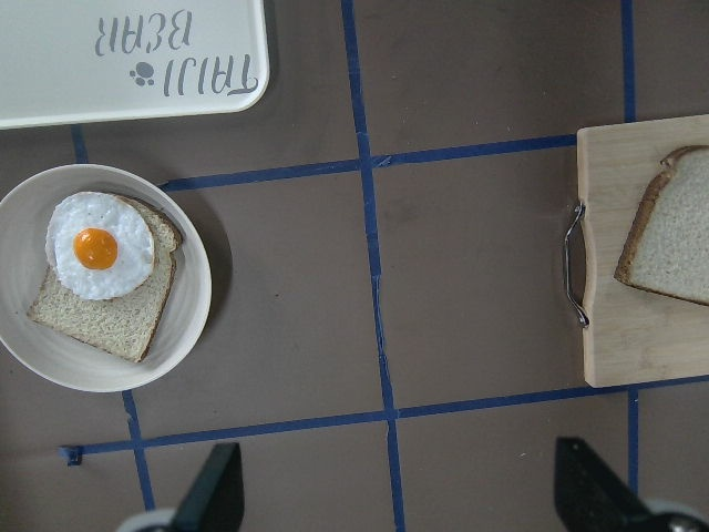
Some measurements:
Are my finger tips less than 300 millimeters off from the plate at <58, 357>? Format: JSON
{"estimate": false}
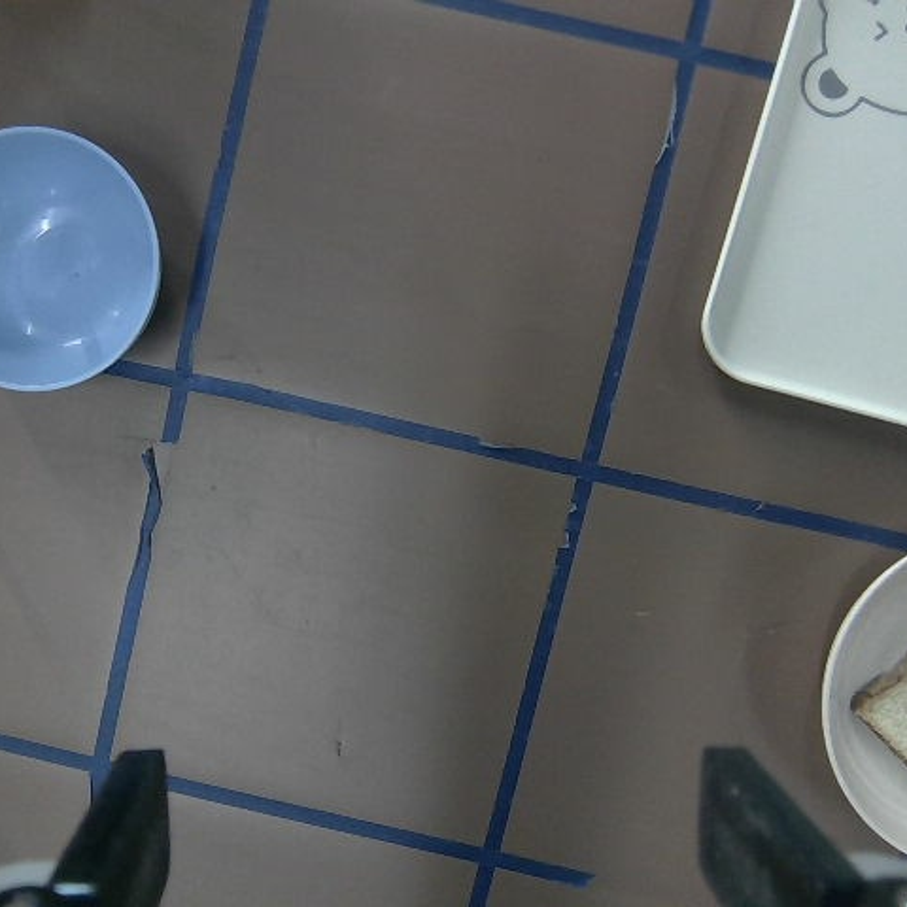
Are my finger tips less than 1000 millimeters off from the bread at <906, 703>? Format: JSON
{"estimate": true}
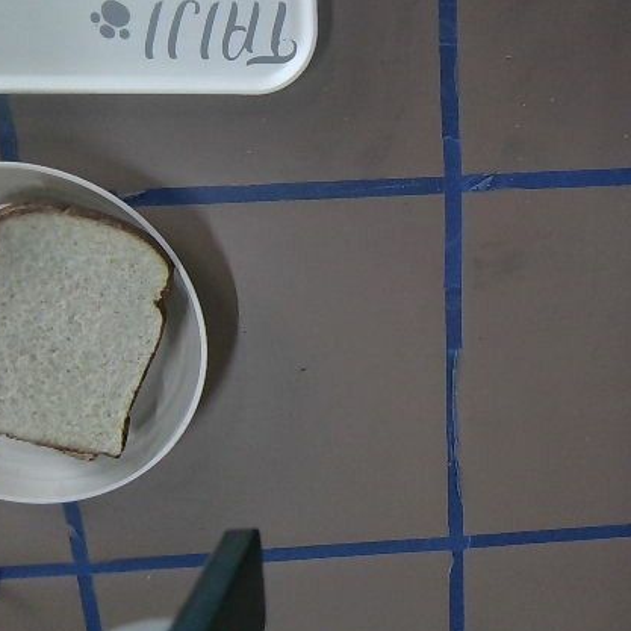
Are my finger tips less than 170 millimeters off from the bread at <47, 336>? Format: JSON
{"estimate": false}
